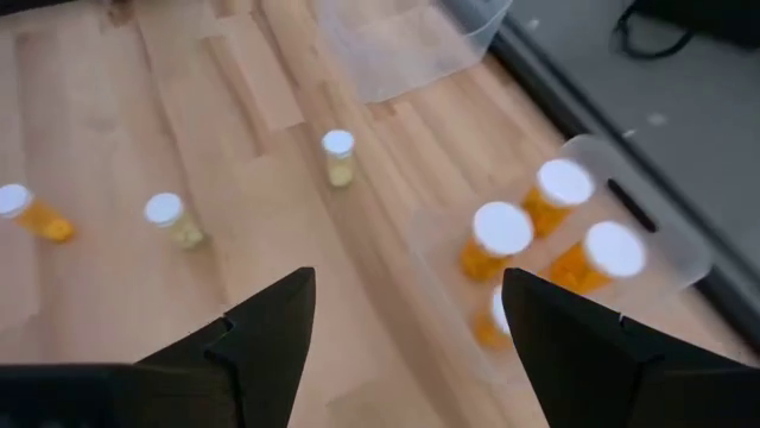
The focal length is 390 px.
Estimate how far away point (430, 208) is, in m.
0.381
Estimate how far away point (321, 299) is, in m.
0.334
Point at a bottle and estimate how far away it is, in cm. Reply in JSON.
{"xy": [25, 209], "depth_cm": 29.7}
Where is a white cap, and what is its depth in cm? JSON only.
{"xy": [502, 226], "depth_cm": 29.0}
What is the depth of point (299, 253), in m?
0.351
